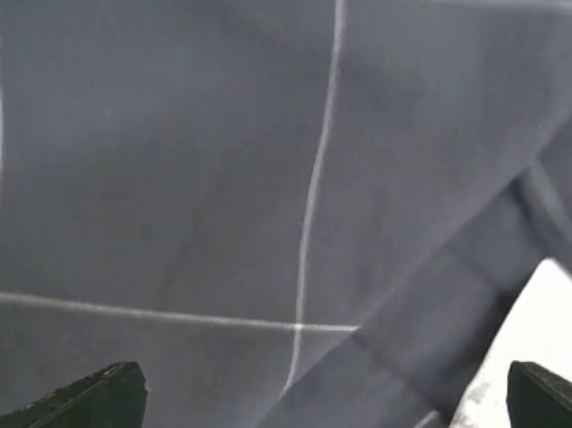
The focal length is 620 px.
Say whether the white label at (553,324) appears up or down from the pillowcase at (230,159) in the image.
Down

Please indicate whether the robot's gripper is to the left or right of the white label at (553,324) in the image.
Left

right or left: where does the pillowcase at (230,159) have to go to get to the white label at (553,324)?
Right

